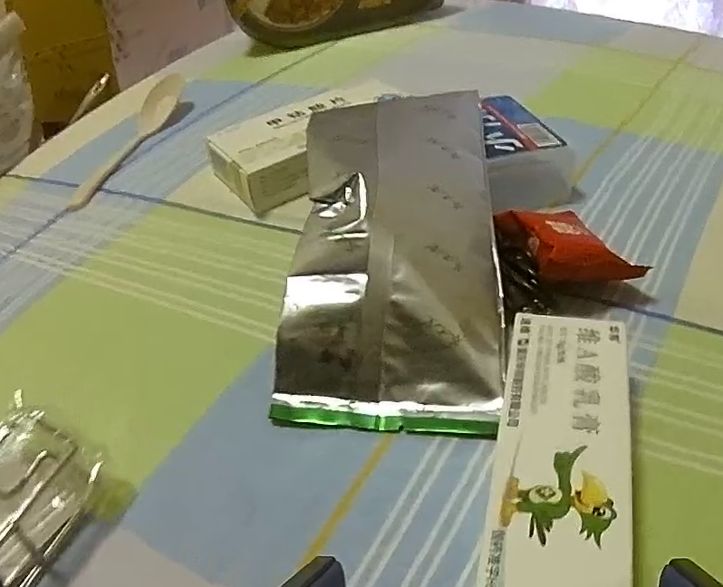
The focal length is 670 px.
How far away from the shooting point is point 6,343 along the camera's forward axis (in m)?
0.311

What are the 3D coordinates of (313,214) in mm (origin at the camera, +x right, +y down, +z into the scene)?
(-19, -31, 263)

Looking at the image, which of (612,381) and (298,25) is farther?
(298,25)

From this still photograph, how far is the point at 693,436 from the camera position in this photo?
20.8 cm

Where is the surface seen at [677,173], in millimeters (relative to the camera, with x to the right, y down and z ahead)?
(175, -74, 355)

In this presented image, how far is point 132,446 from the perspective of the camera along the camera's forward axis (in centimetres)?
24.3

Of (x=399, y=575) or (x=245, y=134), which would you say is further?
(x=245, y=134)

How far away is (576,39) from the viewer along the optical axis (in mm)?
563

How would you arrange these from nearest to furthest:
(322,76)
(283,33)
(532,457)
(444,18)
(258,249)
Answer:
(532,457) < (258,249) < (322,76) < (283,33) < (444,18)

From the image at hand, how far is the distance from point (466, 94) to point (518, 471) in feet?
0.703

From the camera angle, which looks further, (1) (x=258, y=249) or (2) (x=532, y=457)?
(1) (x=258, y=249)

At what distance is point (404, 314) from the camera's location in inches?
9.39

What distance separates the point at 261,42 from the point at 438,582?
0.533 meters

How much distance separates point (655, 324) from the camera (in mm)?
257

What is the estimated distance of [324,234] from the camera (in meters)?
0.254

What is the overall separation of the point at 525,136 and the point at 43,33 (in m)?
1.157

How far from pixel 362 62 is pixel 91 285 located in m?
0.311

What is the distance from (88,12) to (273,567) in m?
1.196

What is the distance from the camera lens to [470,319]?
242 millimetres

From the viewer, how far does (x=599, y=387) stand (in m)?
0.197

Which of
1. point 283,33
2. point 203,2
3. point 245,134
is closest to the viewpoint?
point 245,134

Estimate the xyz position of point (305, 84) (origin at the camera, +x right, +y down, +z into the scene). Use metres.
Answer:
(-0.048, -0.165, 0.520)

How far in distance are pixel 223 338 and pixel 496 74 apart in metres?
0.323
